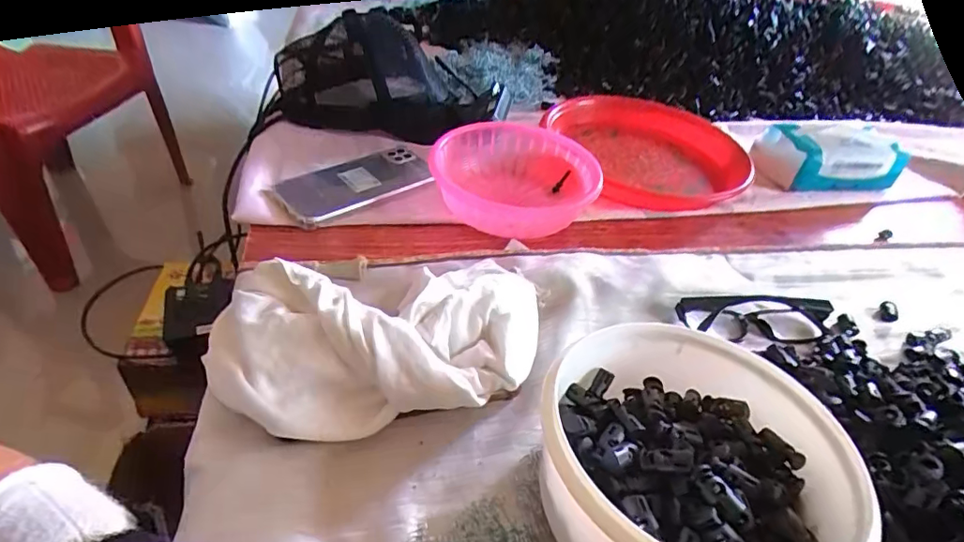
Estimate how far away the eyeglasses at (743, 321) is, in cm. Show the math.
Edge pixels: (674, 308), (831, 315)
Actual size: about 13.1 cm
Apparent size = sqrt((831 - 674)^2 + (315 - 308)^2) = 157 px
Focal length: about 520 px
Distance = focal length * actual size / apparent size = 520 * 13.1 / 157 = 43.4 cm
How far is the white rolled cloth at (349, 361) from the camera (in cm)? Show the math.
Edge pixels: (207, 349), (536, 353)
Actual size: about 22.6 cm
Apparent size = sqrt((536 - 207)^2 + (353 - 349)^2) = 329 px
Distance = focal length * actual size / apparent size = 520 * 22.6 / 329 = 35.7 cm
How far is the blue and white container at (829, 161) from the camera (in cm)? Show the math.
Edge pixels: (750, 157), (910, 157)
Actual size: about 20.4 cm
Apparent size = 910 - 750 = 160 px
Distance = focal length * actual size / apparent size = 520 * 20.4 / 160 = 66.3 cm
